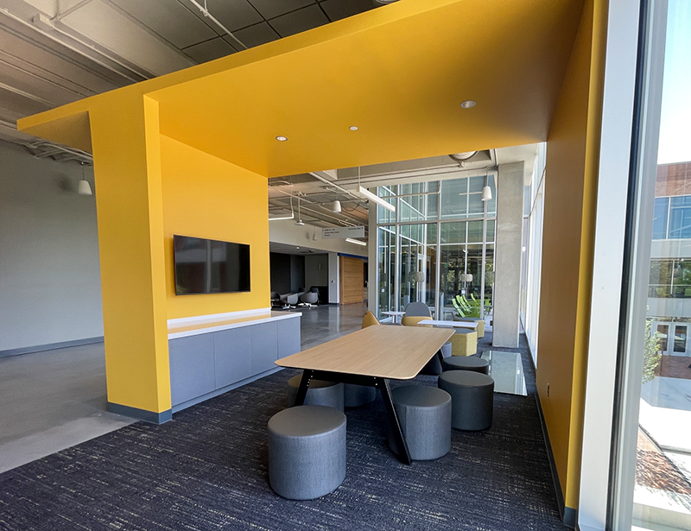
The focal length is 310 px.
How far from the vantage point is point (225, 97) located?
290 cm

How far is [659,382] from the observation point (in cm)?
136

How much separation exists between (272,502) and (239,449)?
0.76 metres

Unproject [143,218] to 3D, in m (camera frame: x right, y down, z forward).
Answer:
(-1.99, -0.47, 3.11)

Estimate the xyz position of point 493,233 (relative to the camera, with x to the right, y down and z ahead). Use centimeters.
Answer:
(378, -81, 802)

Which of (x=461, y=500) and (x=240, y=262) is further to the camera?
(x=240, y=262)

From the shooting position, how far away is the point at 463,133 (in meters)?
3.70

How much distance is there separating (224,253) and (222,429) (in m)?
2.45

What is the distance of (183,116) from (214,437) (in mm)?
3222

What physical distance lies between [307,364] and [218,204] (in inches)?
125

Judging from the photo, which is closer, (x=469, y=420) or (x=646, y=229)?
(x=646, y=229)

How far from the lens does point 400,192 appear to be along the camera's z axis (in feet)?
30.0

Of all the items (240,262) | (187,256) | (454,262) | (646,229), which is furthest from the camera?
(454,262)

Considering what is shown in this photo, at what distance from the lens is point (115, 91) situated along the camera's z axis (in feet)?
10.4

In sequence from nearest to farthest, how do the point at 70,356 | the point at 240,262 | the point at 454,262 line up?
1. the point at 240,262
2. the point at 70,356
3. the point at 454,262

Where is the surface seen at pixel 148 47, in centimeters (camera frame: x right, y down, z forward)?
(-217, -240, 345)

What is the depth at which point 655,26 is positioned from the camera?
4.88 feet

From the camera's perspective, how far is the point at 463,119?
3.34 m

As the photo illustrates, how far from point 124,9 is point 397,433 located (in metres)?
4.62

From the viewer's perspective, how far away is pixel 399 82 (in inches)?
104

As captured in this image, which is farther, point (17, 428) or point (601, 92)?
point (17, 428)

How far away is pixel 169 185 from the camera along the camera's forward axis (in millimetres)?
3980

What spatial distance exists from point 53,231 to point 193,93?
577 cm
